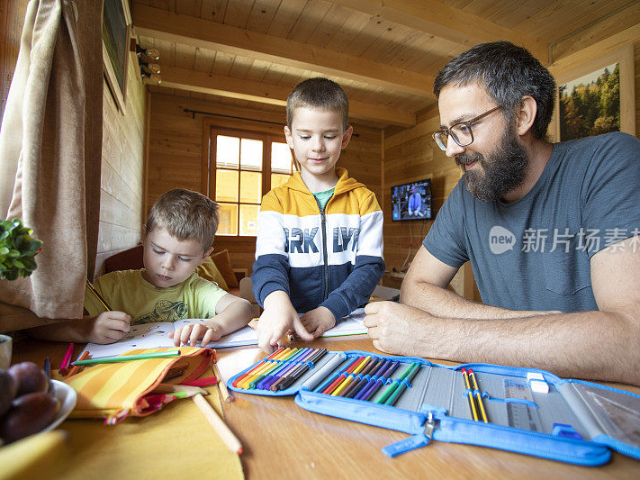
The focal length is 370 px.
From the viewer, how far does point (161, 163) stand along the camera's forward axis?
4919 mm

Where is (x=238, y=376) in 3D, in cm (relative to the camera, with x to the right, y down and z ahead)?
(-12, 21, 56)

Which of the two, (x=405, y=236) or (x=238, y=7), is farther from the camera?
(x=405, y=236)

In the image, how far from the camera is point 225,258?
3.66 m

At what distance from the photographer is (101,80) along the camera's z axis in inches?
44.6

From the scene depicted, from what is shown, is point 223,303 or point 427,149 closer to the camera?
point 223,303

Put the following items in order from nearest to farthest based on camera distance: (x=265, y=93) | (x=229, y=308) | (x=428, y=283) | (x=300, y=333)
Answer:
1. (x=300, y=333)
2. (x=229, y=308)
3. (x=428, y=283)
4. (x=265, y=93)

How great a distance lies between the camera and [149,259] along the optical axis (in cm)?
117

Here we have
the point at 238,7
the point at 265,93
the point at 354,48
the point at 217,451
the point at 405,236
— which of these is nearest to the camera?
the point at 217,451

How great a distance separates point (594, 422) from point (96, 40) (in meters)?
1.42

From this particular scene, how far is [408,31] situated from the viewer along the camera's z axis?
3537 mm

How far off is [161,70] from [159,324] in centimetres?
406

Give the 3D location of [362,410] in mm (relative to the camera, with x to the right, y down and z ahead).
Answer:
(52, 208, 449)

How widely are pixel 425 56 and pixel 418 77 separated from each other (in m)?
0.39

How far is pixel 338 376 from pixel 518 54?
104cm

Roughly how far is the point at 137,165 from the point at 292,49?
200cm

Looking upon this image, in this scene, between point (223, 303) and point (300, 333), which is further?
point (223, 303)

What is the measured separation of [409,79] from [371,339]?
4.17 metres

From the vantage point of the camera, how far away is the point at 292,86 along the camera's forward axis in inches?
187

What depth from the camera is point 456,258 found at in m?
1.21

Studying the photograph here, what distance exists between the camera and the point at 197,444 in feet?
1.31

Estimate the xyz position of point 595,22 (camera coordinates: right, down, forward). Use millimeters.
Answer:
(2454, -1939, 3213)

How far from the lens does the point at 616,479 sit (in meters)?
0.34
